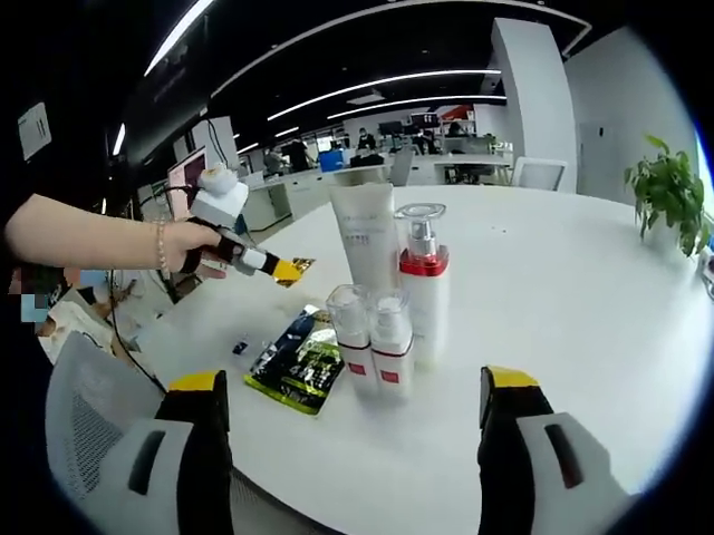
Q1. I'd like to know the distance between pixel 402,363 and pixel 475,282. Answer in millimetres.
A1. about 242 millimetres

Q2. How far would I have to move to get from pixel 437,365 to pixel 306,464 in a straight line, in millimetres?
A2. about 172 millimetres

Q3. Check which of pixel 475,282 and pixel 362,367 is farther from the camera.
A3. pixel 475,282

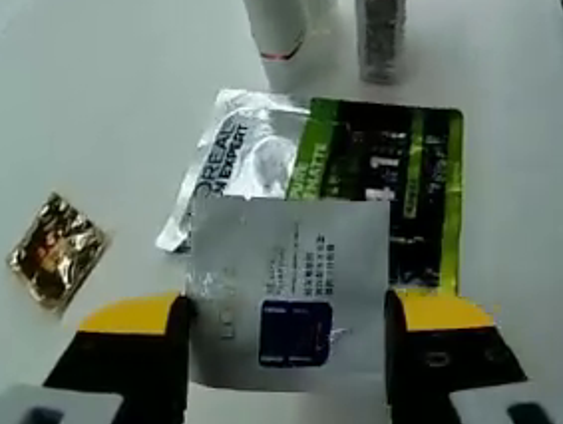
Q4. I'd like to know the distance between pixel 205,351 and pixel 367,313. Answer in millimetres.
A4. about 50 millimetres

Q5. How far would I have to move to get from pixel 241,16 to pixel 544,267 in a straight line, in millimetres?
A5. about 284 millimetres

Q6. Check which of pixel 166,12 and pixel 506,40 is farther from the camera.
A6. pixel 166,12

